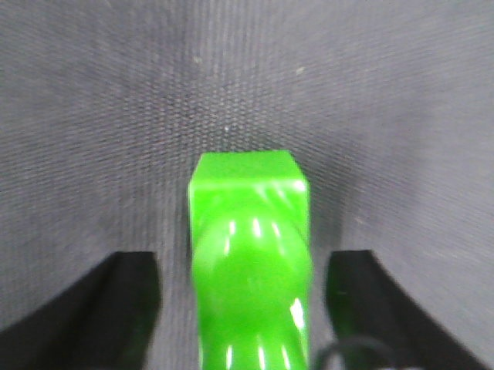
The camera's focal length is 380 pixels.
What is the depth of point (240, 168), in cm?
11.1
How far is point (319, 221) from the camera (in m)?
0.14
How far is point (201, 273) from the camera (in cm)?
9.8
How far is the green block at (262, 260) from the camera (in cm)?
9.7
